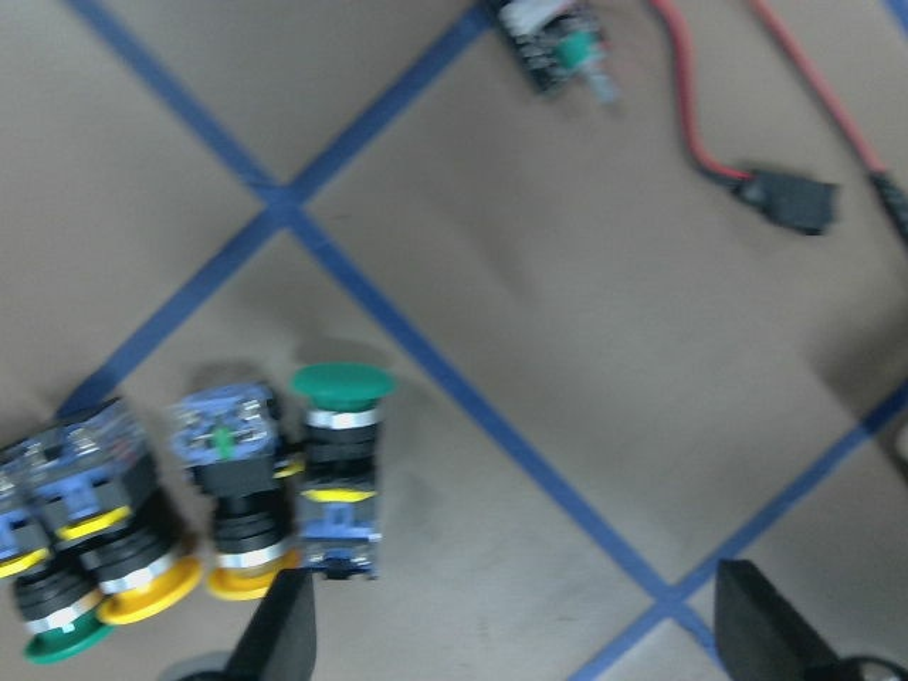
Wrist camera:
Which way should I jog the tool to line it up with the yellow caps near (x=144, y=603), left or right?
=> left
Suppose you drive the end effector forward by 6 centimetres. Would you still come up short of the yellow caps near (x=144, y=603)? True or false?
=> true
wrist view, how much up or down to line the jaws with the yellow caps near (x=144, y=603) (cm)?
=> down 4.7 centimetres
